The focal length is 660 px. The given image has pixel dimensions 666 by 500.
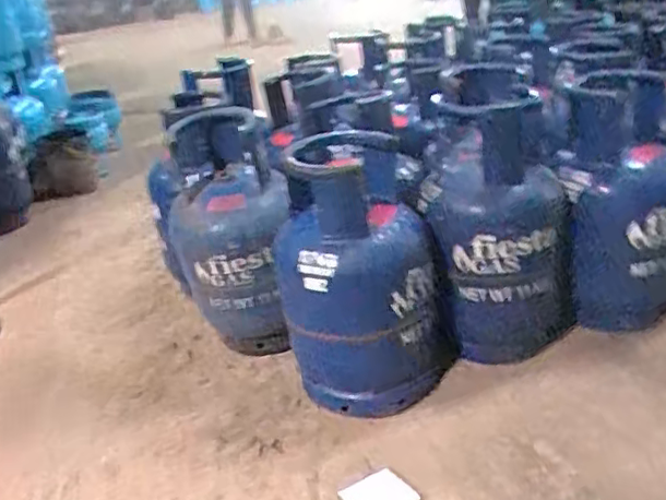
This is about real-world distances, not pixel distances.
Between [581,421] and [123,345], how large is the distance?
1126mm

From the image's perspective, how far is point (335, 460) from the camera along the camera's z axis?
1.260 metres

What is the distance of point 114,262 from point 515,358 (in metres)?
1.278

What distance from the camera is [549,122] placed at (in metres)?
1.450

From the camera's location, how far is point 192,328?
5.597ft

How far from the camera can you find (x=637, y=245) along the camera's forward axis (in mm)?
1390

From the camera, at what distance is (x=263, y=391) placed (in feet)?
4.959

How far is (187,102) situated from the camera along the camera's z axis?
156.8 centimetres

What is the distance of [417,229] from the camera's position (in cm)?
128.4

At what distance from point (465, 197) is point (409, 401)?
44.6 centimetres

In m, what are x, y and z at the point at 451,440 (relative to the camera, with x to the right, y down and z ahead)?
(0.221, 0.356, 1.230)

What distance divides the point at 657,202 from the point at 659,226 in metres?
0.054

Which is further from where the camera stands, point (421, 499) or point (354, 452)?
point (354, 452)

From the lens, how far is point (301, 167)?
4.048ft

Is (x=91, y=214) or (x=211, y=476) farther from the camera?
(x=91, y=214)

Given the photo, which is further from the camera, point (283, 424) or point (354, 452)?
point (283, 424)

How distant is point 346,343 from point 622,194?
0.650 m

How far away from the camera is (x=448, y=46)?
2288mm

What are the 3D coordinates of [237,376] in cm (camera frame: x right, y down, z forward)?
(-23.1, 30.5, 159.4)

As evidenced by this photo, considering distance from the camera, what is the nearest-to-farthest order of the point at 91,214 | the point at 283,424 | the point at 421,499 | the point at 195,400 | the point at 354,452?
the point at 421,499 < the point at 354,452 < the point at 283,424 < the point at 195,400 < the point at 91,214

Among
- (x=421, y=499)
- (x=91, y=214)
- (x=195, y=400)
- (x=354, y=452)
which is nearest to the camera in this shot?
(x=421, y=499)

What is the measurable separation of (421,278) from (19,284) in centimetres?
151.2

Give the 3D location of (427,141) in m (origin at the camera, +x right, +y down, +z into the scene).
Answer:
(0.211, -0.243, 1.471)
